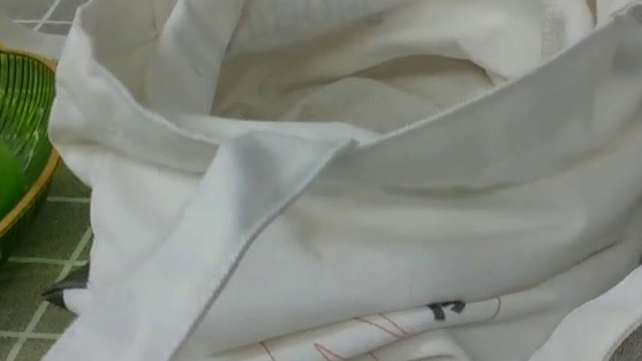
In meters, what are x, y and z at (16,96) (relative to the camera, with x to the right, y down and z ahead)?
(-0.126, -0.035, 0.442)

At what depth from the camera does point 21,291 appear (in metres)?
0.383

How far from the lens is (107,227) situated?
12.81 inches

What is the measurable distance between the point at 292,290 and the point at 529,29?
17.4cm

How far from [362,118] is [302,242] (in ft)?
0.434

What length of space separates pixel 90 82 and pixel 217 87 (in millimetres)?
66

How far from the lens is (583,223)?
12.03 inches

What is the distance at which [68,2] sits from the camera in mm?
581

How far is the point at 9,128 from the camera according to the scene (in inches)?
17.14

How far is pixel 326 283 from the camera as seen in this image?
29.8 centimetres

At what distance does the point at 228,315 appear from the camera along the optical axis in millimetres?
299

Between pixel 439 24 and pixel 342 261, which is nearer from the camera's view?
pixel 342 261

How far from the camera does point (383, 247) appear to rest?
0.296 metres

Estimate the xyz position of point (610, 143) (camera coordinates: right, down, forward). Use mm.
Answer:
(89, -11, 318)

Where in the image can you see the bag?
(389, 134)

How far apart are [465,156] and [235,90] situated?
130 mm

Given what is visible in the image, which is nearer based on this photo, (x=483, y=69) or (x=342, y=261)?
(x=342, y=261)
